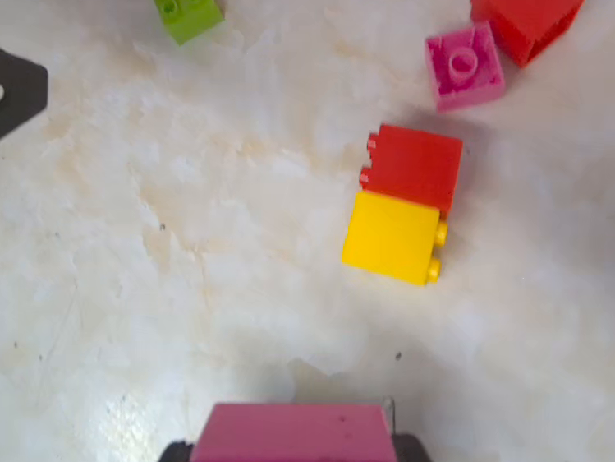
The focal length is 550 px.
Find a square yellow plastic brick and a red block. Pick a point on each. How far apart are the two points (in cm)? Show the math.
Square yellow plastic brick: at (394, 229), depth: about 24.9 cm
Red block: at (525, 0), depth: about 26.1 cm
Difference across the image: about 11.8 cm
Depth difference = 26.1 - 24.9 = 1.2 cm
Total distance = sqrt(difference across the image^2 + depth difference^2) = sqrt(11.8^2 + 1.2^2) = 11.9 cm
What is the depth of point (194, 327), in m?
0.289
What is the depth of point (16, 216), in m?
0.328
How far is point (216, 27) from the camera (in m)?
0.330
